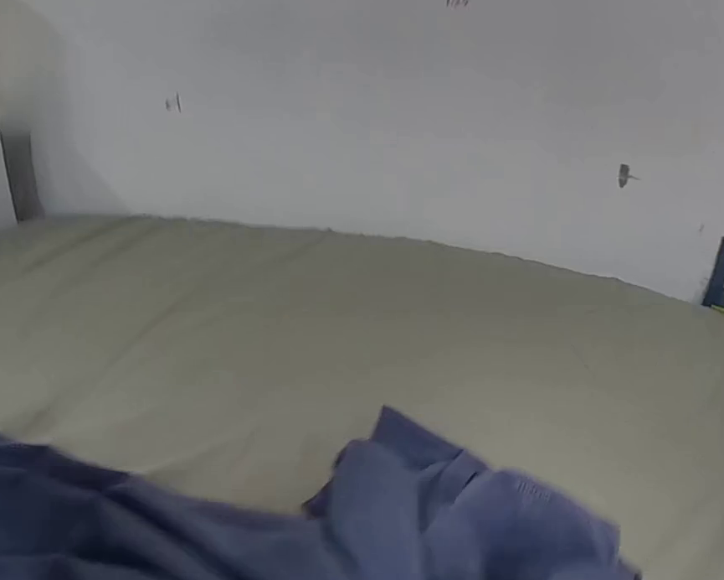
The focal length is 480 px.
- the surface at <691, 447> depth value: 0.36m
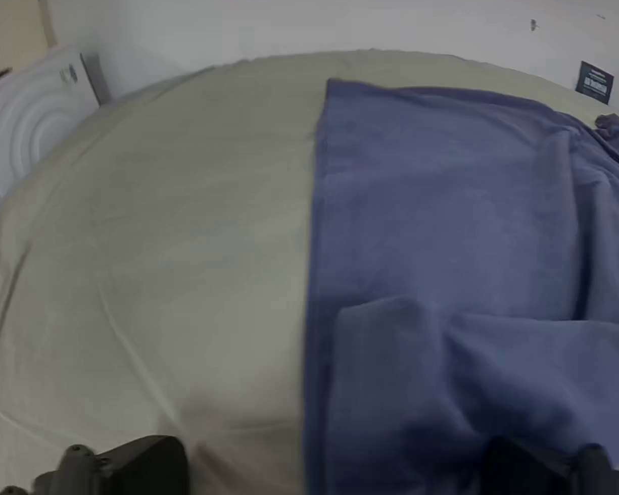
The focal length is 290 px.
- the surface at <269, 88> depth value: 0.45m
